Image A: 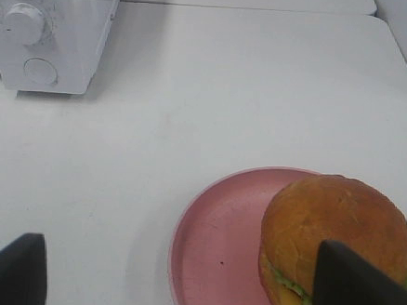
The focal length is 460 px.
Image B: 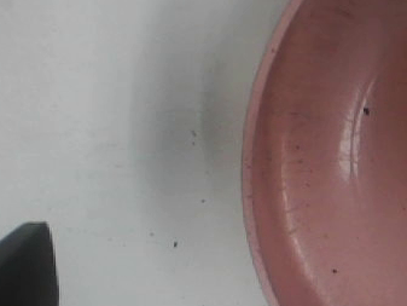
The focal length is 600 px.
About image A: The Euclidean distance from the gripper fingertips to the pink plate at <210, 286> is 27 centimetres.
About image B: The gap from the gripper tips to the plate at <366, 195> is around 10 centimetres.
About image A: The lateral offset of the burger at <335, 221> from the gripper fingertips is 10 centimetres to the right.
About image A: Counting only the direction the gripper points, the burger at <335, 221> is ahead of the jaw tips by 17 centimetres.
